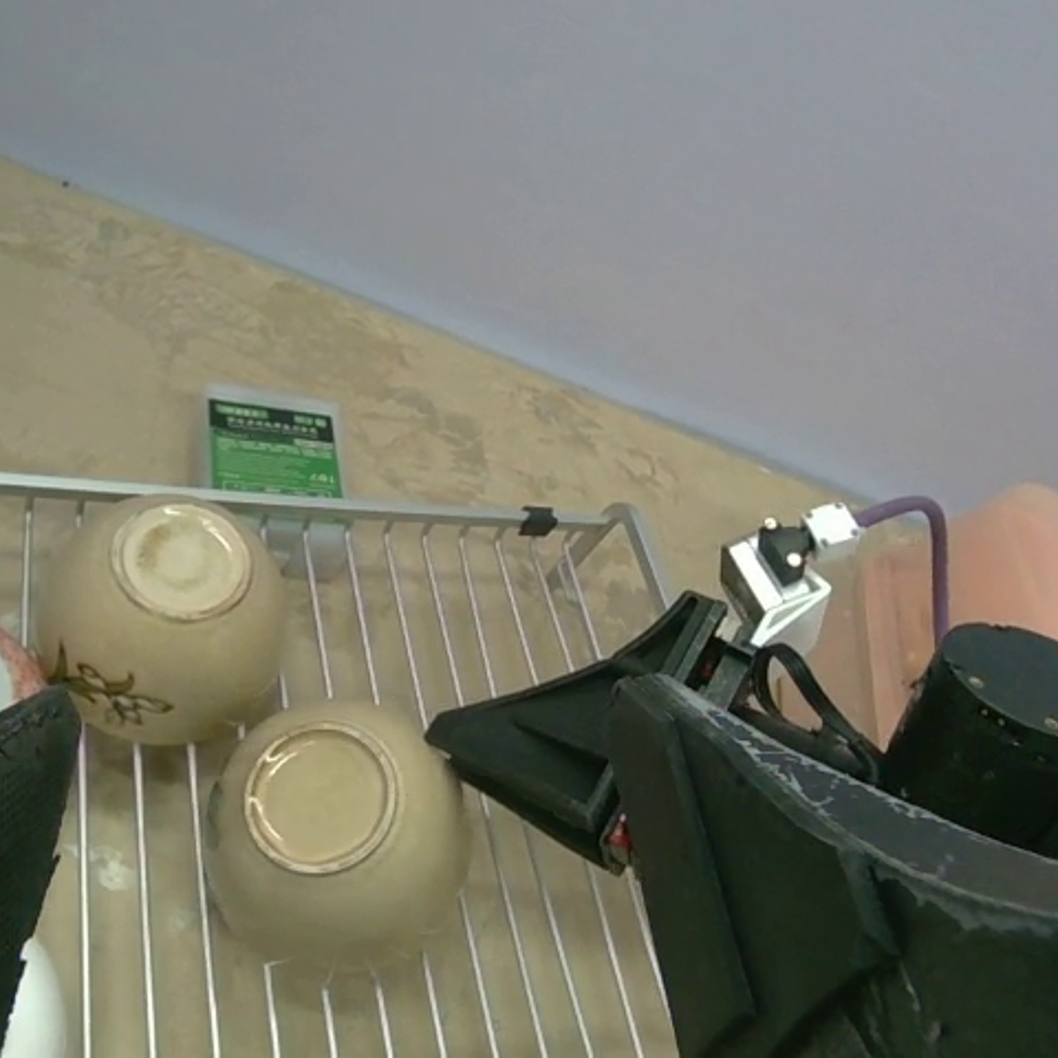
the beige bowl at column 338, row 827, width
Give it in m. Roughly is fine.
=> around 0.10 m
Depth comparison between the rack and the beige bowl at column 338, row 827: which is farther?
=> the rack
